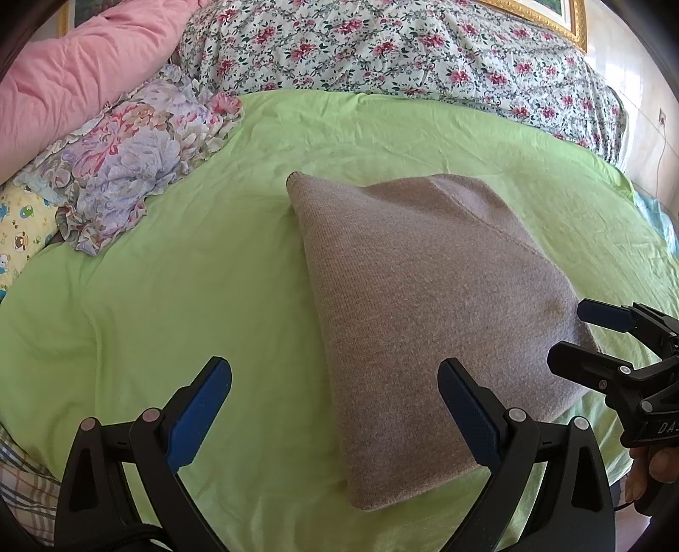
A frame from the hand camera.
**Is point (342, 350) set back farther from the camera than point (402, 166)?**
no

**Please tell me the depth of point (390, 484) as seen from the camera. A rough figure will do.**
11 cm

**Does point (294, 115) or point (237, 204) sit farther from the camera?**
point (294, 115)

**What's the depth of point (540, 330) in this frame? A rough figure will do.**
15 cm

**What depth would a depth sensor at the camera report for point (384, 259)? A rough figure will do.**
20 cm

